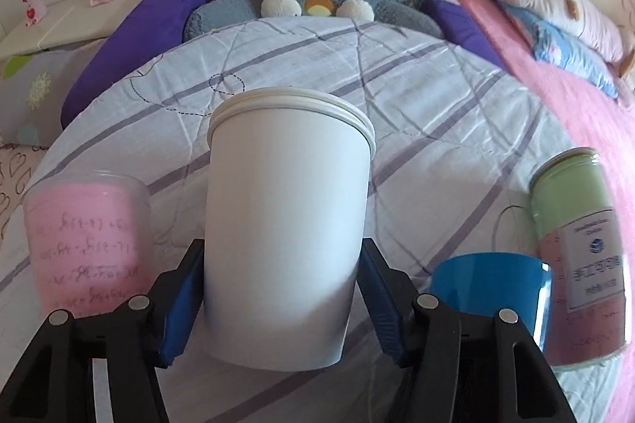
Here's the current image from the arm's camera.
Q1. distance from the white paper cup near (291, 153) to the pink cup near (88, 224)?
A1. 8.1 centimeters

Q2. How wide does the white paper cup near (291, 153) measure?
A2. That'd be about 5.7 centimeters.

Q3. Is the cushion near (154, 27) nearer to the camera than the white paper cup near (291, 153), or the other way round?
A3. The white paper cup is nearer the lens.

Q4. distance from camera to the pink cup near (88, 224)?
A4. 9.2 centimeters from the camera.

